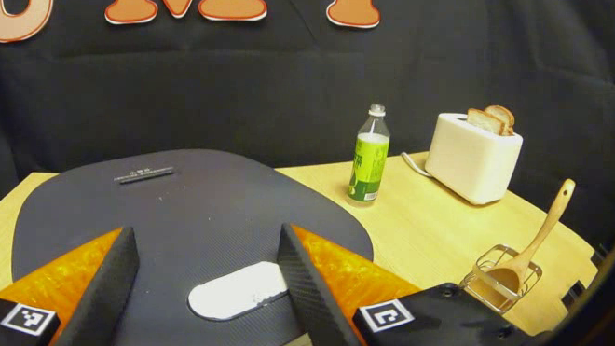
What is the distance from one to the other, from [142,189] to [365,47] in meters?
0.696

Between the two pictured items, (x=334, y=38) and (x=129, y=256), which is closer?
(x=129, y=256)

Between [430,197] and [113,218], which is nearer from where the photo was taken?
[113,218]

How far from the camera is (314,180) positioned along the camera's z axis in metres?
0.689

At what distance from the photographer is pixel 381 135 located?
21.26 inches

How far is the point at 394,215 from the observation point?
54.5 cm

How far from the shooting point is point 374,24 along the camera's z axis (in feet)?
2.270

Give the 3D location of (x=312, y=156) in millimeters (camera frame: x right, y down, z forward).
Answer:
(15, -51, 818)

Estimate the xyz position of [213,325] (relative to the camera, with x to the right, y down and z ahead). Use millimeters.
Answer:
(-34, 81, 117)

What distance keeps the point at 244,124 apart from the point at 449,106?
27.49 inches

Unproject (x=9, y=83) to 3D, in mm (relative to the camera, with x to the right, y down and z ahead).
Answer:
(-743, -237, 440)

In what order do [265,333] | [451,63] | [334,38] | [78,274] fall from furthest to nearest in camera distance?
[451,63] > [334,38] > [265,333] > [78,274]

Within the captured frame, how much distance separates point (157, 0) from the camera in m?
0.482

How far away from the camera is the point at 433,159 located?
2.343ft

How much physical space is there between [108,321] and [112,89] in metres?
0.662

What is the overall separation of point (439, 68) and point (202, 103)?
0.729 meters

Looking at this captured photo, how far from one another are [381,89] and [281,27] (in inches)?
13.29

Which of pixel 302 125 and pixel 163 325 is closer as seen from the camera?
pixel 163 325

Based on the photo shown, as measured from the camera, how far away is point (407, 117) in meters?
0.871

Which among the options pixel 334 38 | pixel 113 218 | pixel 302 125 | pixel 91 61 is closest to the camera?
pixel 113 218

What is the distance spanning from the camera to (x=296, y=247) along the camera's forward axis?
14.2 cm

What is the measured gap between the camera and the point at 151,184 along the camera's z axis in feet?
0.731

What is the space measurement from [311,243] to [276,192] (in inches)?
3.81
